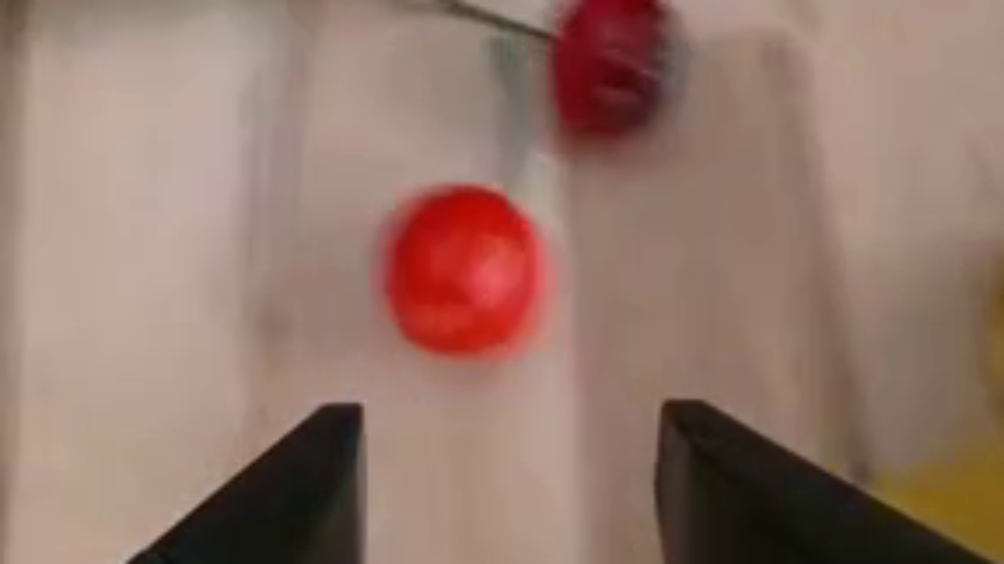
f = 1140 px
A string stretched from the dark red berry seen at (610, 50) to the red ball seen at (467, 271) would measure 0.04 m.
